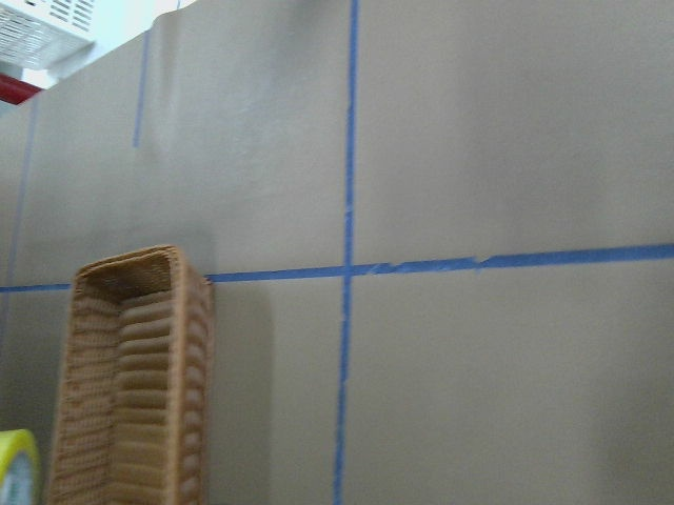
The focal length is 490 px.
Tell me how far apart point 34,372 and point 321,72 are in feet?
2.265

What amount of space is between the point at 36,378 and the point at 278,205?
56.8 cm

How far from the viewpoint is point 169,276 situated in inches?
23.32

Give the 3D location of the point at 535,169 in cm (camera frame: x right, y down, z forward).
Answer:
(15.4, -6.4, 38.1)

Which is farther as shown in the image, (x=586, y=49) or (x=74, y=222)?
(x=74, y=222)

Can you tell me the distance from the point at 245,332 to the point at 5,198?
2.453 ft

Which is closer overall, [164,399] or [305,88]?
[305,88]

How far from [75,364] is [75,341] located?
2.8 cm

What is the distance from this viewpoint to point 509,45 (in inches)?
16.07

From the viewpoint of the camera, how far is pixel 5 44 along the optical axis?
3.342 ft

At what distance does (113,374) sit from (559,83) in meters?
0.622

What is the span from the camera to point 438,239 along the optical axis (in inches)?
16.71

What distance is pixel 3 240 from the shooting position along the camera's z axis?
0.924m

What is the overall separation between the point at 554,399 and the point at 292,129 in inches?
15.05

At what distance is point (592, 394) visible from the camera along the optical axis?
13.20 inches

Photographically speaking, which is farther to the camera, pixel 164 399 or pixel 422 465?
pixel 164 399

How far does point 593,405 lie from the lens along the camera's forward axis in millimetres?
334

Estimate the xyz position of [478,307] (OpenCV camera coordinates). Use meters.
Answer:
(0.113, 0.046, 0.394)

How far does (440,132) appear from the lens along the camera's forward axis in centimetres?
43.7

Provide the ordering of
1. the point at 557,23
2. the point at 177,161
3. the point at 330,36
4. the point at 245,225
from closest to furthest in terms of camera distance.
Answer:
the point at 557,23
the point at 330,36
the point at 245,225
the point at 177,161

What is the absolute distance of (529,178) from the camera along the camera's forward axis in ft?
1.257

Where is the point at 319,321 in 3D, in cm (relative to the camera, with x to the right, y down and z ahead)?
(-1.9, 7.2, 49.3)

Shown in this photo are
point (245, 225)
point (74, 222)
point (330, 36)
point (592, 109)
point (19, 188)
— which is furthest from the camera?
point (19, 188)
